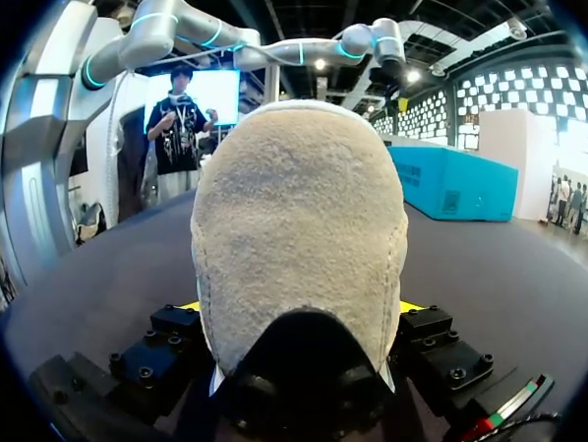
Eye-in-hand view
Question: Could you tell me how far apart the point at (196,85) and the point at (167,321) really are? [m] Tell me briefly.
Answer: Straight line: 2.37 m.

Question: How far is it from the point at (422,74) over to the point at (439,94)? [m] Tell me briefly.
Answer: About 0.96 m.

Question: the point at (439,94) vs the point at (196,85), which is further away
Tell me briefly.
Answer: The point at (439,94) lies farther out.

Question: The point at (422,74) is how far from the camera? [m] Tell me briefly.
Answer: Estimated at 4.05 m.

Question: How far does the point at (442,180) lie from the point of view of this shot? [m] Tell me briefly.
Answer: Estimated at 0.31 m.

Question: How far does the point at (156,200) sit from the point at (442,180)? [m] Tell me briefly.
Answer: I'd say 2.68 m.

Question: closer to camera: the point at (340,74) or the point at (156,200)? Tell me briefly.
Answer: I'd say the point at (156,200).

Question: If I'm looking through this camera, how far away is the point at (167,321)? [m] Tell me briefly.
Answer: I'd say 0.07 m.

